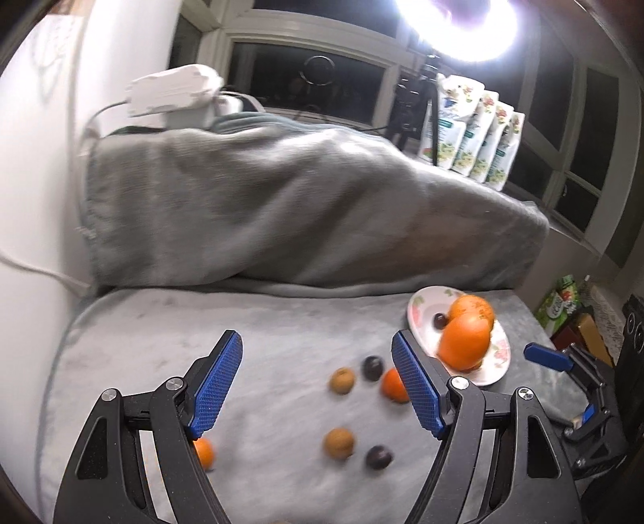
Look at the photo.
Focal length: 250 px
please estimate depth for pixel (141, 405)
Reply in plain English. Looks like 6.2 cm.
please estimate depth for pixel (367, 63)
Reply in plain English. Looks like 75.0 cm.
please estimate depth for pixel (298, 372)
Reply in plain English. Looks like 24.2 cm.
please estimate depth for pixel (468, 213)
Reply in plain English. Looks like 31.4 cm.
please estimate depth for pixel (316, 352)
Reply in plain English. Looks like 26.7 cm.
please estimate depth for pixel (420, 260)
Reply in plain English. Looks like 35.0 cm.
